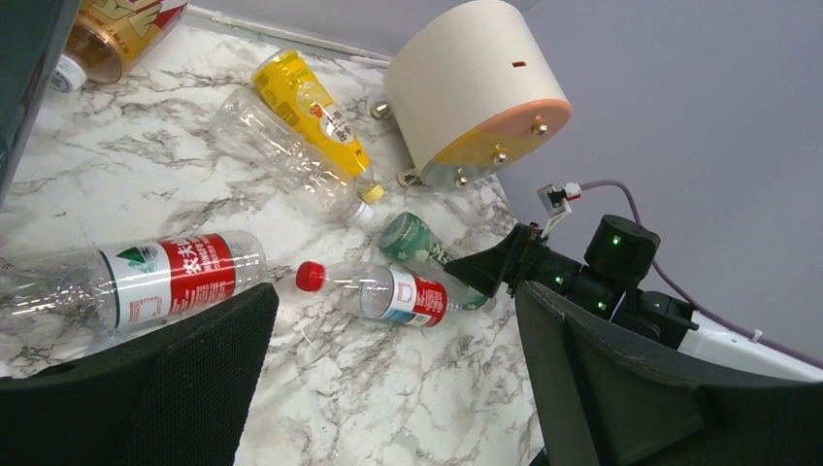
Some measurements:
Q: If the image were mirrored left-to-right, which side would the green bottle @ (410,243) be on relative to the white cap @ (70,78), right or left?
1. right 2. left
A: 2
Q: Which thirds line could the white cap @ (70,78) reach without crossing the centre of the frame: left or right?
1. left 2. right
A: 1
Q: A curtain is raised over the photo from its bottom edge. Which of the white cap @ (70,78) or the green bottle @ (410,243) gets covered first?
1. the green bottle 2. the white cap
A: 1
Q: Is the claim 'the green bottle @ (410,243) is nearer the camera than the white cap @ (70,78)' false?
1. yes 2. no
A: 1
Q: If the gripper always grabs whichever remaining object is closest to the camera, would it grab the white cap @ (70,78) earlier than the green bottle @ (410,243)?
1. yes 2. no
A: 1
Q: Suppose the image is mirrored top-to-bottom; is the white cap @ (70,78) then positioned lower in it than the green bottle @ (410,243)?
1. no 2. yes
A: 2
